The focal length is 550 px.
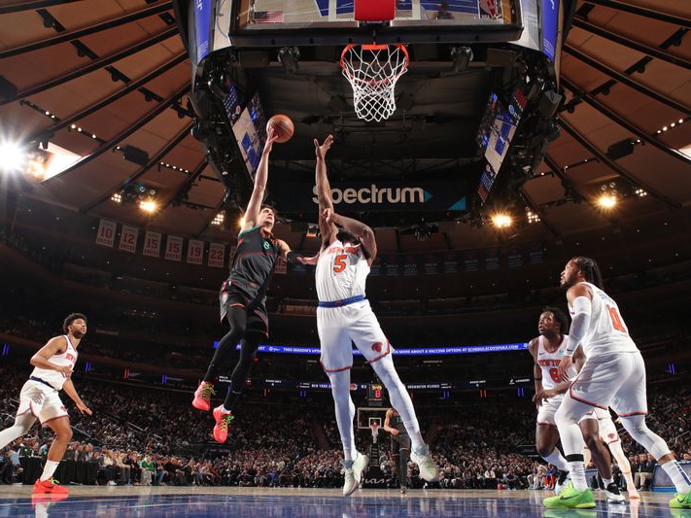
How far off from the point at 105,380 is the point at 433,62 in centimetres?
2904

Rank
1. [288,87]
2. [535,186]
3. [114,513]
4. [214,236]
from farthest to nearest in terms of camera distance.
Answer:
[214,236]
[535,186]
[288,87]
[114,513]

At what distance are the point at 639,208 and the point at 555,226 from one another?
3810 mm

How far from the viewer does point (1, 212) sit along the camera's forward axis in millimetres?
26751

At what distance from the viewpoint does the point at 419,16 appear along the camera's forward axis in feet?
23.7

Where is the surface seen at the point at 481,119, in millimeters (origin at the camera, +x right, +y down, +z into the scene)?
(2741, -2819, 11005)

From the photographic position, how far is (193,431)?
30.4 meters

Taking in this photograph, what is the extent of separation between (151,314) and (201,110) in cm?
2836

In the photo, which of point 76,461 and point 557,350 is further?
point 76,461

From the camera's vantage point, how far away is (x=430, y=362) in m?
37.3

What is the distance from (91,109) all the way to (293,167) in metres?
7.07

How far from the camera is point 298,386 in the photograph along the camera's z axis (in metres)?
34.8

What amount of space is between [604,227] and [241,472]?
21469 millimetres

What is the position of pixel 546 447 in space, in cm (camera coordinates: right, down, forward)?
(233, 218, 633)

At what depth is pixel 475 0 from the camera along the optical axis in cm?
730

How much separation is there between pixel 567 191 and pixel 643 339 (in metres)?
16.1

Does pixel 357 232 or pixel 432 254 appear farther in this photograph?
pixel 432 254

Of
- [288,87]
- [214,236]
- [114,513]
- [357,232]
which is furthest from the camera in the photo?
[214,236]

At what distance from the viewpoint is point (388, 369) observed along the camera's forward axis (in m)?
5.25

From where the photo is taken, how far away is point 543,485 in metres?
21.6

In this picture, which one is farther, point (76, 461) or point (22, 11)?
point (76, 461)

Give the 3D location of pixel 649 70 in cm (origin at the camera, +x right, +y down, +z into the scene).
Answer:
(754, -467, 1353)

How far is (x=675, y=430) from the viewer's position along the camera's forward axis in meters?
23.9
